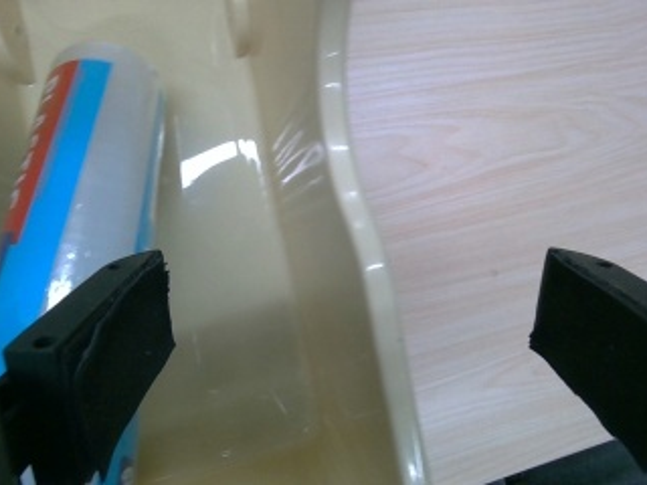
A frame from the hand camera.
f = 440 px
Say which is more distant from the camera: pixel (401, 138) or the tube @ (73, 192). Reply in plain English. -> In this photo, of pixel (401, 138) and the tube @ (73, 192), the more distant one is pixel (401, 138).
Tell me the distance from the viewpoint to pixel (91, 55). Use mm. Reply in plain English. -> The distance from the camera to pixel (91, 55) is 204 millimeters.
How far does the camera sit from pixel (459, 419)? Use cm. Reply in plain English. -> Along the camera's viewing axis, pixel (459, 419) is 32.1 centimeters out.
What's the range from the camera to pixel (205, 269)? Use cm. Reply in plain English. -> Measured from the camera, pixel (205, 269) is 27.9 centimeters away.
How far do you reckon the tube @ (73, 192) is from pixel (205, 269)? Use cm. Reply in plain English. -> The direct distance between the tube @ (73, 192) and pixel (205, 269) works out to 11.9 centimeters.
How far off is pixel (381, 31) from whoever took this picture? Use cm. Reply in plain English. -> Pixel (381, 31) lies at roughly 30.2 centimeters from the camera.
